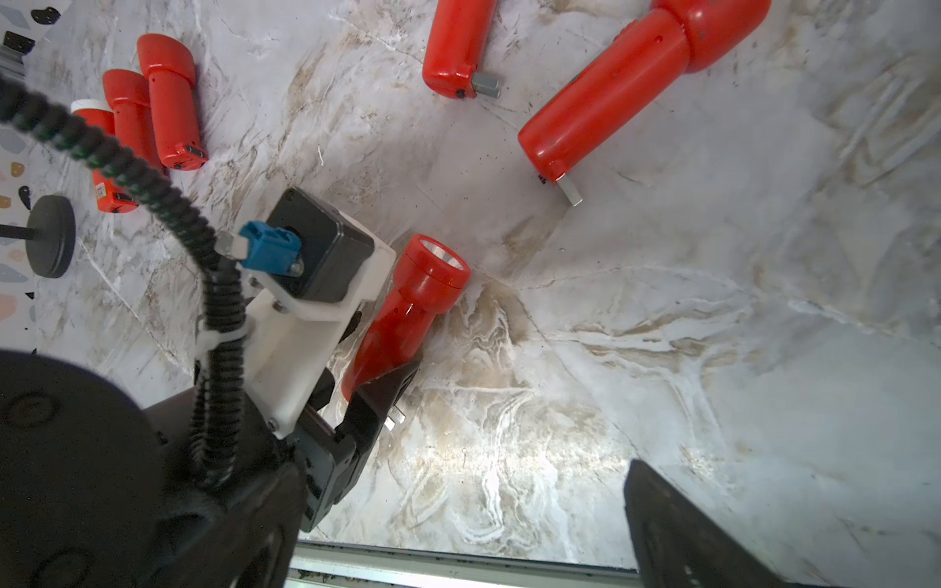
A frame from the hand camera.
How far is the red flashlight @ column 433, row 274 in front of your fingers, counting only the direction they point?
Answer:
11.7 centimetres or so.
If you want to line up with the red flashlight @ column 433, row 274, is it a left or a right move?
Answer:
Easy: left.
